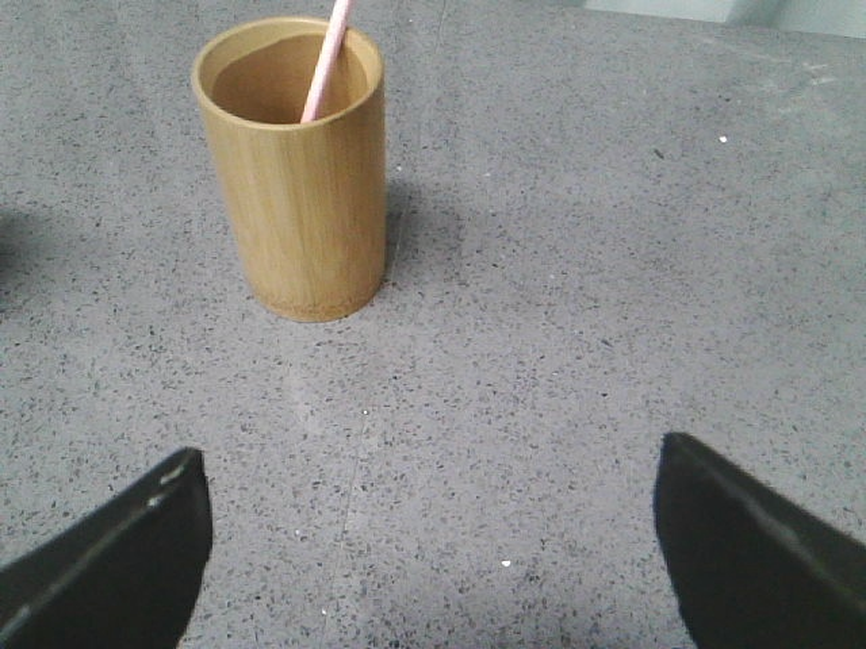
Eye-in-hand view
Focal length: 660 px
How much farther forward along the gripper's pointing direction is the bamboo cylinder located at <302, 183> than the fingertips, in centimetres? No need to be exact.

About 18 centimetres.

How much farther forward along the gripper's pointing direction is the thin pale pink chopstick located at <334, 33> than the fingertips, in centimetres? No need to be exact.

About 22 centimetres.

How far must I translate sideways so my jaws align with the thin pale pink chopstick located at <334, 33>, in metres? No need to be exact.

Left 0.05 metres.

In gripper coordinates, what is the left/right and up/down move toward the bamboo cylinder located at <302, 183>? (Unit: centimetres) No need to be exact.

Left 6 centimetres, then up 2 centimetres.

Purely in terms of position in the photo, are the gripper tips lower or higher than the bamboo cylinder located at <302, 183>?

Lower.

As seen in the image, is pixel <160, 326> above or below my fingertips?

Above.

